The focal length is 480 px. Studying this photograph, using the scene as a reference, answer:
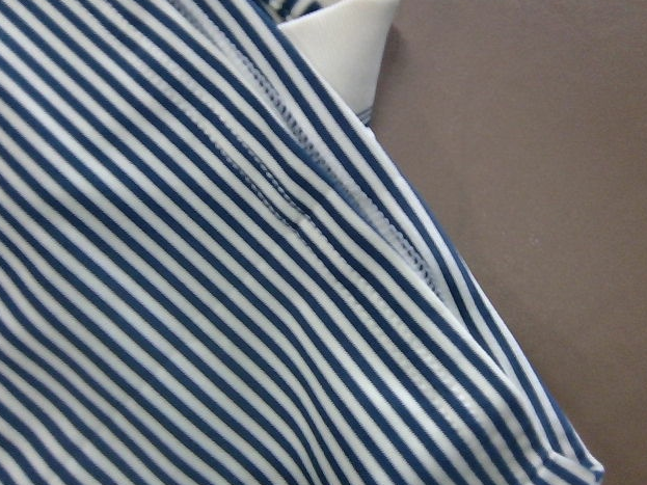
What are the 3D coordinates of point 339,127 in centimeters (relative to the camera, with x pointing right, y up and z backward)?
(0.5, 3.4, -14.1)

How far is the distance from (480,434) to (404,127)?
0.093 metres

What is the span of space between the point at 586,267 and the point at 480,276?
35 mm

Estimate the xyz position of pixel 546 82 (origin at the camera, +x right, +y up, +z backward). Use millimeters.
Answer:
(73, 52, -156)

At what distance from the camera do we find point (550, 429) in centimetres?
13.4

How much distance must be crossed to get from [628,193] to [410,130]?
0.243 ft

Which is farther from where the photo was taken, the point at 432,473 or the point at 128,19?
the point at 128,19

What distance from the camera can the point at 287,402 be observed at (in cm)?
14.4

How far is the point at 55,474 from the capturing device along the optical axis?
5.58 inches

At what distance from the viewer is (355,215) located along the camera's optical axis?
142 mm

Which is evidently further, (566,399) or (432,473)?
(566,399)

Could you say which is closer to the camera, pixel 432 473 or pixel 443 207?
pixel 432 473

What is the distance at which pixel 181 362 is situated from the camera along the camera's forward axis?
142 millimetres

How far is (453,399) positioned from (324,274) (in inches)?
1.96

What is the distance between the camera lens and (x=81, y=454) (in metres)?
0.142

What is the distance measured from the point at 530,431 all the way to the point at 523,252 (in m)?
0.054

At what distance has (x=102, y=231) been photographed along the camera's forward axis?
143 mm

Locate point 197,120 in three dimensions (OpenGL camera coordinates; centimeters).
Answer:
(-3.8, 3.7, -14.6)

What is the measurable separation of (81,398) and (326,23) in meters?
0.132

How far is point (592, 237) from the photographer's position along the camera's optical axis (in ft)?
0.507

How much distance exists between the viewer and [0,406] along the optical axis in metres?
0.143
